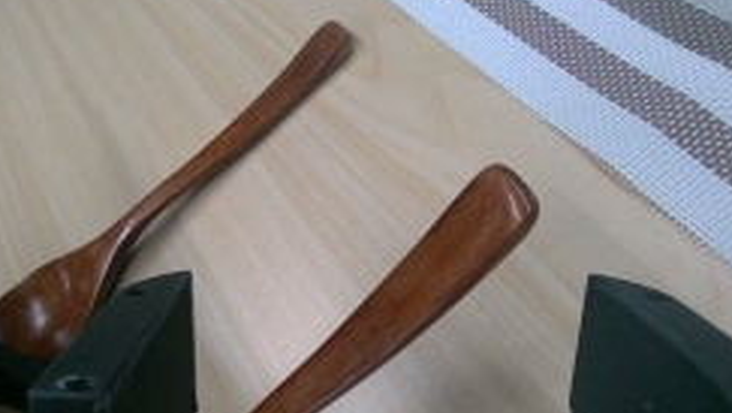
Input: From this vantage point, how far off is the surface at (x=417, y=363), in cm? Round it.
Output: 17
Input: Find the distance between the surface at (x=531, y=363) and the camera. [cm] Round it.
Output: 16
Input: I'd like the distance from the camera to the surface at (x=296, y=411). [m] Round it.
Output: 0.15
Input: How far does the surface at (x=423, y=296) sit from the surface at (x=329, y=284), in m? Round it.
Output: 0.07
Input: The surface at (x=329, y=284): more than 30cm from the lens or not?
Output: no
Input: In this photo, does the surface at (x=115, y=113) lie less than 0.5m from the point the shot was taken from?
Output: yes
